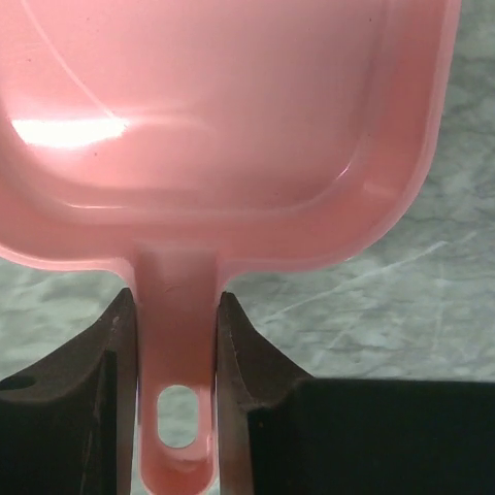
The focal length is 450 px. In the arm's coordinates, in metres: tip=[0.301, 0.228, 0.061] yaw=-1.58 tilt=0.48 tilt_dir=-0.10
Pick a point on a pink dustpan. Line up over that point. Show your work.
Pink dustpan: at (172, 143)
Going straight down, the gripper lands at: (180, 301)
Offset right in the picture ≈ -0.001 m
Offset up in the picture ≈ 0.049 m
Picture right, in the arm's axes = (cos(yaw), sin(yaw)) = (cos(-1.58), sin(-1.58)) = (-0.009, -1.000)
Picture up, in the arm's axes = (-sin(yaw), cos(yaw)) = (1.000, -0.009)
Move = offset right * picture right + offset up * picture up = -0.001 * (-0.009, -1.000) + 0.049 * (1.000, -0.009) = (0.049, 0.001) m
Goal = tip + move = (0.301, 0.228) + (0.049, 0.001) = (0.350, 0.229) m
Length of the move = sqrt(0.049^2 + 0.001^2) = 0.049 m
Lined up to begin with (within 0.02 m)? 0.049 >= 0.02, so no
